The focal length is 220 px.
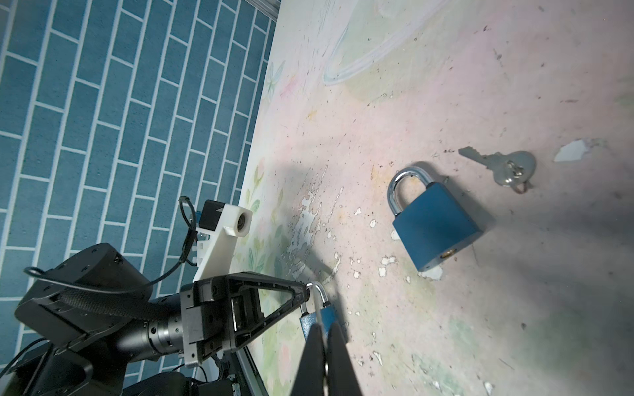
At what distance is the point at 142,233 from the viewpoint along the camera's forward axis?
1.692ft

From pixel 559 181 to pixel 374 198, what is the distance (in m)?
0.121

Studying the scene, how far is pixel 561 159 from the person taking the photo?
0.114m

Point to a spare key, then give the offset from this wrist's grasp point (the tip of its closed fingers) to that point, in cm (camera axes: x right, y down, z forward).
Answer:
(500, 167), offset (10.8, -7.3, 4.0)

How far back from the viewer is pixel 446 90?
0.171 m

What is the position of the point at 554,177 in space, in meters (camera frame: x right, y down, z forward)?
(0.120, -0.015, 0.115)

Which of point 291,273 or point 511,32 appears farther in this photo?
point 291,273

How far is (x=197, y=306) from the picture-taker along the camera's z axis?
0.597 feet

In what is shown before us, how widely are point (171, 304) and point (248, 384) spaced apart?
0.219 m

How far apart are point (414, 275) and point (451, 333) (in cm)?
3.9

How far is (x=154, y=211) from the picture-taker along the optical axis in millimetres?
522

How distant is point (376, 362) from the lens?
179mm

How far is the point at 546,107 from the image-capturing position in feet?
0.402

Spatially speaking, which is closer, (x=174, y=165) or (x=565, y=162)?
(x=565, y=162)

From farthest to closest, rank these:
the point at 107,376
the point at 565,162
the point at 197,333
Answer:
the point at 107,376 → the point at 197,333 → the point at 565,162

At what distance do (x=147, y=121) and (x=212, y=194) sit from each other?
0.201 meters

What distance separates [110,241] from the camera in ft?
1.593

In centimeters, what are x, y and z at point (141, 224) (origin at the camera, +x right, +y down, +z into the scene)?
(-41.5, 3.7, 51.2)
